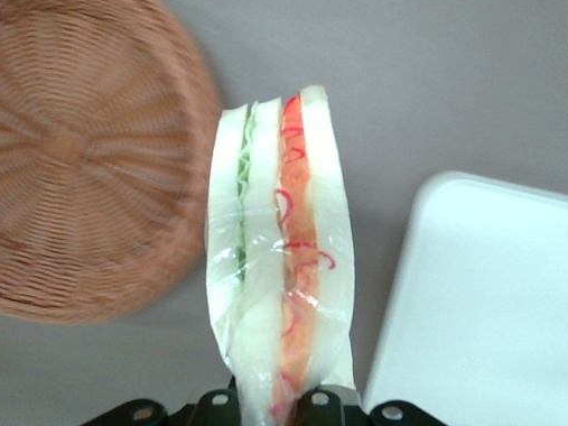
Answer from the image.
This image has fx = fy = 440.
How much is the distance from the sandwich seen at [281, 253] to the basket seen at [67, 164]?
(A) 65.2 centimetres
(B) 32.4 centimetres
(B)

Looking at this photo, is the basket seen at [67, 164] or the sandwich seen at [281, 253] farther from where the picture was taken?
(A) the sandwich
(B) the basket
(B)

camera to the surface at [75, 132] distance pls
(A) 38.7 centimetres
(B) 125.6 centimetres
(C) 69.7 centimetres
(A)

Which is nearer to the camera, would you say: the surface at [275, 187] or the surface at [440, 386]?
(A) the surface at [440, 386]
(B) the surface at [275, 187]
(B)

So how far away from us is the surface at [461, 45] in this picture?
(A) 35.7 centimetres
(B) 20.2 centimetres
(A)

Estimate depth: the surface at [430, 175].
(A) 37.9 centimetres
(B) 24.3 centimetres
(A)

